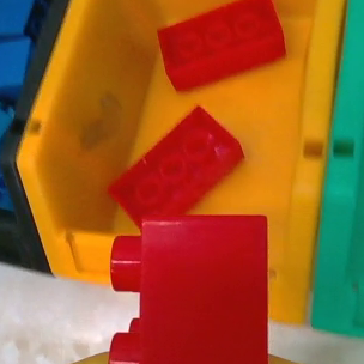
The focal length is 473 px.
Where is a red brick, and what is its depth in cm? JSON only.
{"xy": [206, 305], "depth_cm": 6.9}
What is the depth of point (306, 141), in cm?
16.1
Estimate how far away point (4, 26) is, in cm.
29.0
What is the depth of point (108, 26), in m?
0.23
